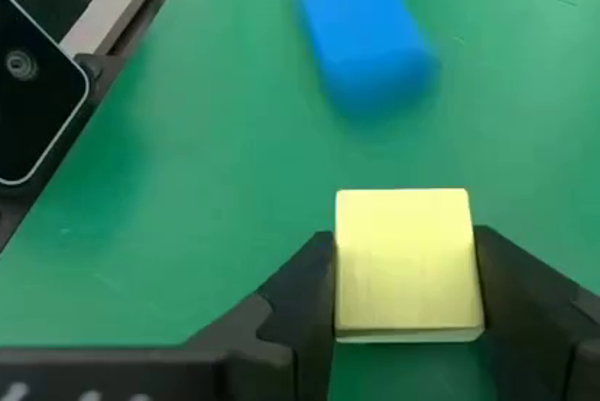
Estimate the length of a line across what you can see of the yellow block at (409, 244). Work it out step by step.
True size ~ 3.2 cm
Edges: (409, 188), (409, 342)
Apparent size = 342 - 188 = 154 px
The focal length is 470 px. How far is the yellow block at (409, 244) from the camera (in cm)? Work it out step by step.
Distance from the camera = focal length * true size / apparent size = 470 * 3.2 / 154 = 9.8 cm
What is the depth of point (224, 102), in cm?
13.7
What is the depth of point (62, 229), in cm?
12.3
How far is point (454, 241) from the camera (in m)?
0.098
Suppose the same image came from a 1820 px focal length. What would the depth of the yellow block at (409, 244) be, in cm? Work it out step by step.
Distance from the camera = focal length * true size / apparent size = 1820 * 3.2 / 154 = 37.8 cm
